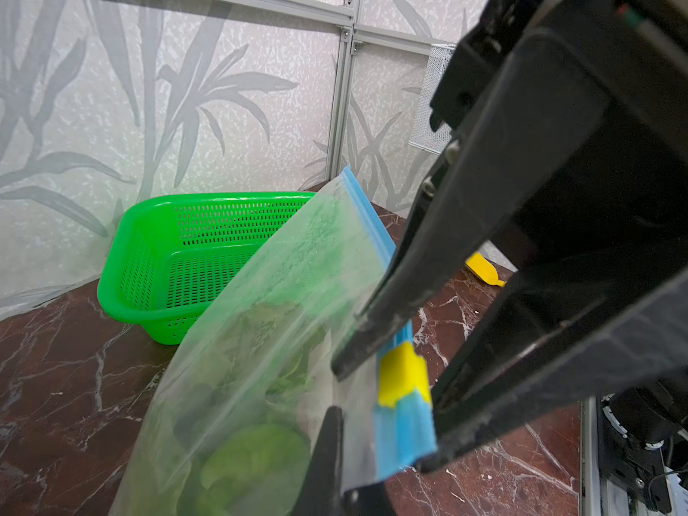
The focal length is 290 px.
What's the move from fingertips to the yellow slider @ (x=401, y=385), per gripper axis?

1.2 centimetres right; 3.3 centimetres up; 1.5 centimetres back

